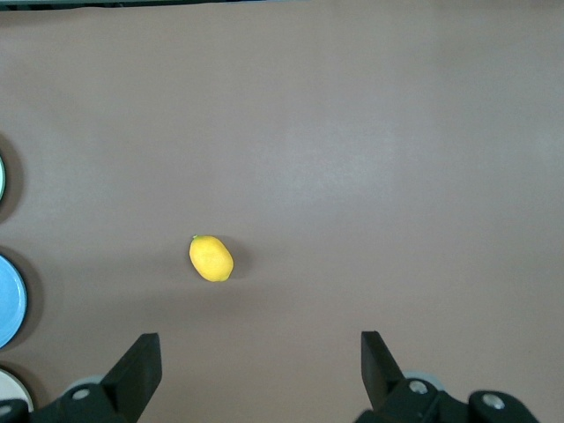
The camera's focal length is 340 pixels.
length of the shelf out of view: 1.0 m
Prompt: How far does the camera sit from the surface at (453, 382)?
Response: 63.9 cm

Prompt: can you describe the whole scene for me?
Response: a yellow lemon sits by itself on a plain greyish-beige surface. two black gripper fingers reach in from the bottom edge, and a few round things, including a blue one, are partly cut off at the left edge. a dark strip runs along the top left.

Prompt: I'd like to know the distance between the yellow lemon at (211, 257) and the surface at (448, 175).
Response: 44.9 cm

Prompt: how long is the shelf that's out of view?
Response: the shelf is 1.0 m long.

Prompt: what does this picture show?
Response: a lemon lying on a plain greyish-beige surface, with black gripper fingers at the bottom and some round objects partly visible on the left.

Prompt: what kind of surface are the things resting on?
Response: they're on a smooth, plain greyish-beige surface.

